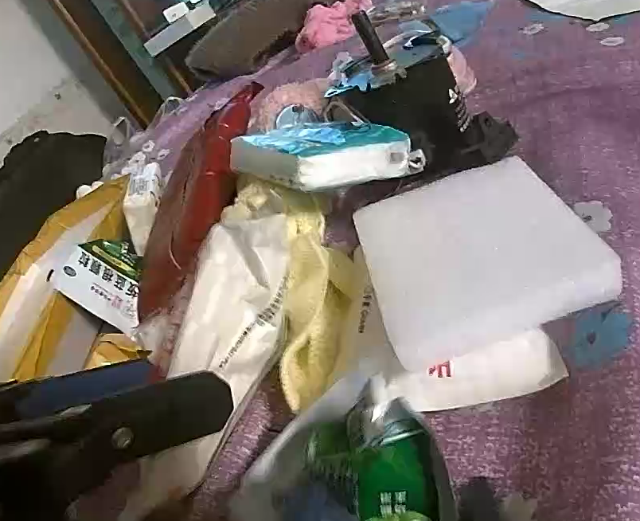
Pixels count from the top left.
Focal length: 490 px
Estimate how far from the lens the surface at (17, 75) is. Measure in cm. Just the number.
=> 147.9
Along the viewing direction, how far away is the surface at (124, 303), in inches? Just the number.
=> 10.7
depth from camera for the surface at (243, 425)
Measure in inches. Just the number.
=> 6.6
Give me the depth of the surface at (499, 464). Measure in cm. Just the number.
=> 11.4
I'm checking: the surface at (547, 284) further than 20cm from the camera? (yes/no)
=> no
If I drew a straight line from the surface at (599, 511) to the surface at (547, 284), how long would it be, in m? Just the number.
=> 0.060
